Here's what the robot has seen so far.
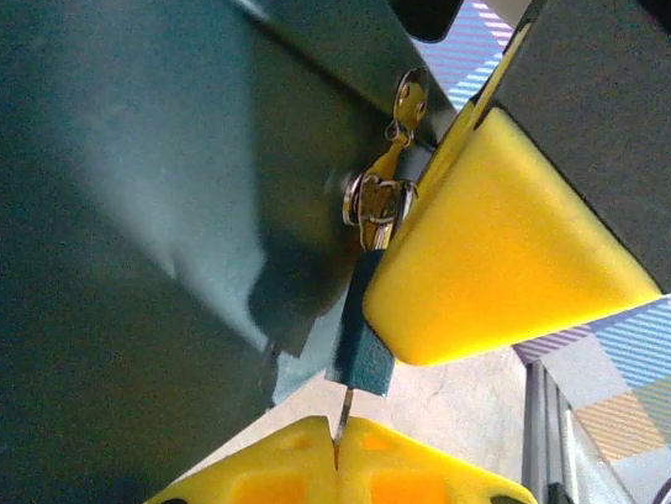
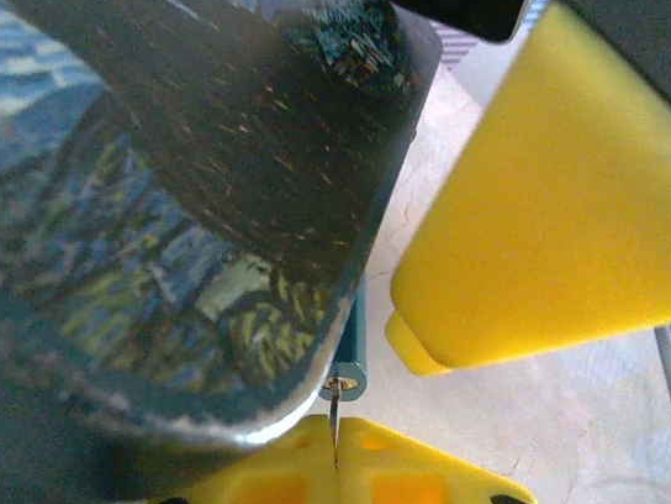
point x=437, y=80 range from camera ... 0.45 m
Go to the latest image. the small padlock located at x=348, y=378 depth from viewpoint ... 0.09 m
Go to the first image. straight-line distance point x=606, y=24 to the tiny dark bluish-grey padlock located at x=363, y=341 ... 0.06 m
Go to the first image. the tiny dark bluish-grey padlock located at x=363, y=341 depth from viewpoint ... 0.08 m
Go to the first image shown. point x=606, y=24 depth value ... 0.07 m
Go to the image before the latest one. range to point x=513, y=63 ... 0.07 m
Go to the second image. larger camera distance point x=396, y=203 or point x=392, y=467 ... Point x=396, y=203
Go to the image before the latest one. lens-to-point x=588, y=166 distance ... 0.07 m
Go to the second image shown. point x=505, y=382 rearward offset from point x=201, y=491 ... 0.15 m
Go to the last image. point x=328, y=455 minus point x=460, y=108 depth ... -0.37 m
